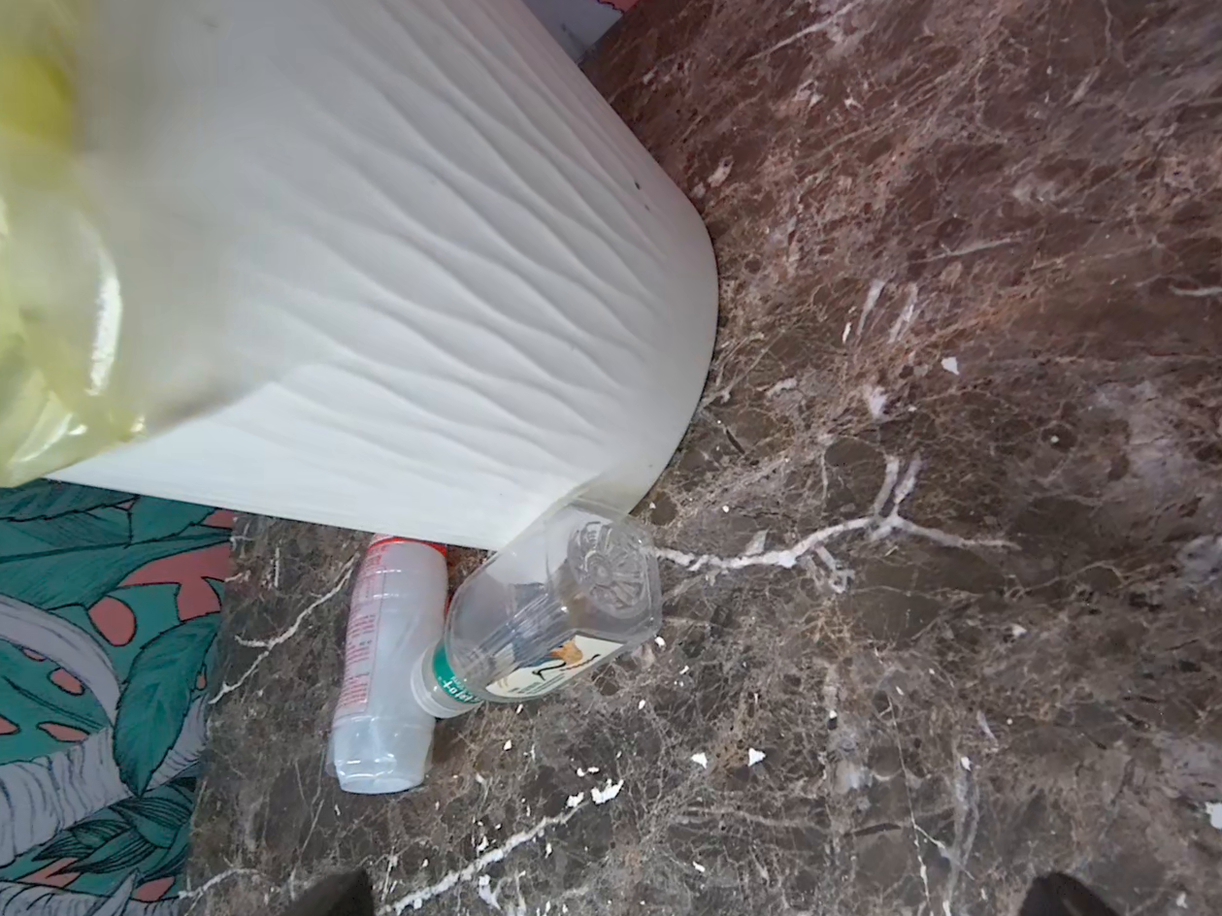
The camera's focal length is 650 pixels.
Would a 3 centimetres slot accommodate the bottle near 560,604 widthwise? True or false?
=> false
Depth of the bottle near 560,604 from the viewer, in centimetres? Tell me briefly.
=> The distance between the lens and the bottle near 560,604 is 27.4 centimetres.
